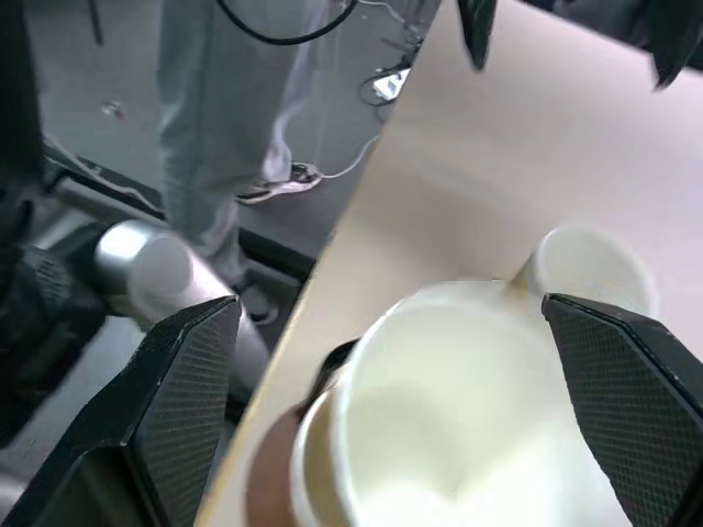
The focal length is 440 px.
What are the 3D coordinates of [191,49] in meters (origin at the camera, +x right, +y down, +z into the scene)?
(-0.213, -0.295, 0.594)

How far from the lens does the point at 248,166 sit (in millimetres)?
818

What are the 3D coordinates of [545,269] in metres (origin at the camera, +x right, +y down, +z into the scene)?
(0.115, 0.004, 0.250)

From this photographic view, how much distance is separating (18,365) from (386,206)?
0.903ft

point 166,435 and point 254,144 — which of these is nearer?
point 166,435

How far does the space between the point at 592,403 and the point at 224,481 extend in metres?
0.20

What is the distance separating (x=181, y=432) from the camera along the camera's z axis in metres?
0.07

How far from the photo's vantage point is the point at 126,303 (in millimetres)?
372

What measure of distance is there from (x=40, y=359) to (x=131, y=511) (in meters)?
0.29

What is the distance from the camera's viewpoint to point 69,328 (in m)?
0.31

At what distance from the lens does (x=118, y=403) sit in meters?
0.06

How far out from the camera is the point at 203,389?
79 millimetres

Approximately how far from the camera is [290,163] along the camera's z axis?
47.20 inches

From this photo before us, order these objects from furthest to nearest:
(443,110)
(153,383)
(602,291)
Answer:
(443,110), (602,291), (153,383)

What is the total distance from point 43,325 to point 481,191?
0.35 m

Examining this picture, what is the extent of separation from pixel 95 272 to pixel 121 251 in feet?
0.09

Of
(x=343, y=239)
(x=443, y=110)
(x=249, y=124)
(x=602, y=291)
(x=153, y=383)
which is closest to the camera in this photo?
(x=153, y=383)

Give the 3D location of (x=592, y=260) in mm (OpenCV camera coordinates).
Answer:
(146, -2, 254)

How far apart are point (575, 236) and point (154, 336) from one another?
25.1 cm

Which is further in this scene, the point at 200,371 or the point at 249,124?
the point at 249,124

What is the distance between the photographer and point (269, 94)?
0.69m

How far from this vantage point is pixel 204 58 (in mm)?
600

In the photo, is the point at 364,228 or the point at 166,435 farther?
the point at 364,228
